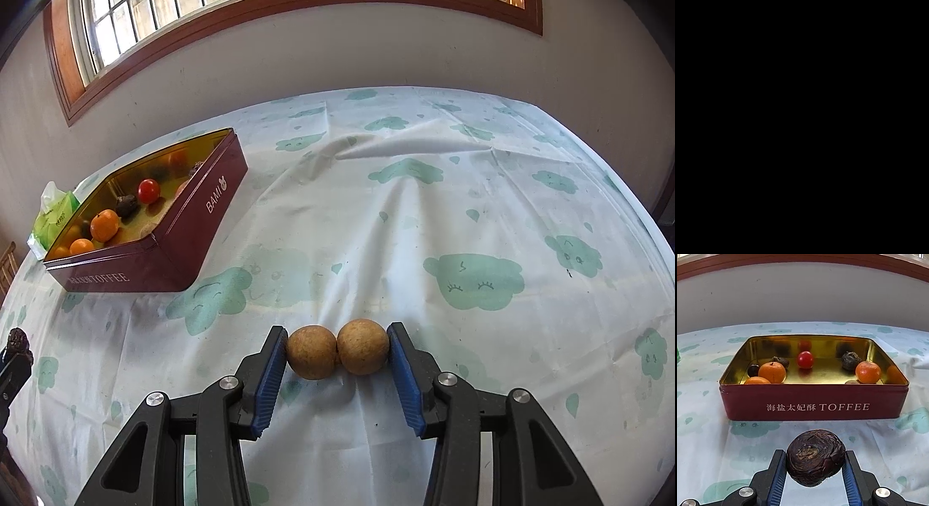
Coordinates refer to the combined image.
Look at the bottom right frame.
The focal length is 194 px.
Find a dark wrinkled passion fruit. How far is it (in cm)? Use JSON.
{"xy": [815, 458], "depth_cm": 10.7}
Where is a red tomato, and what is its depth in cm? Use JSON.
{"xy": [805, 359], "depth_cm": 32.4}
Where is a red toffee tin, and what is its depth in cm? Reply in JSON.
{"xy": [815, 407], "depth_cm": 22.4}
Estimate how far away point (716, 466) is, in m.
0.174
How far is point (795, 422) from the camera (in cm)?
23.3
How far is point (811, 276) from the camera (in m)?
0.595
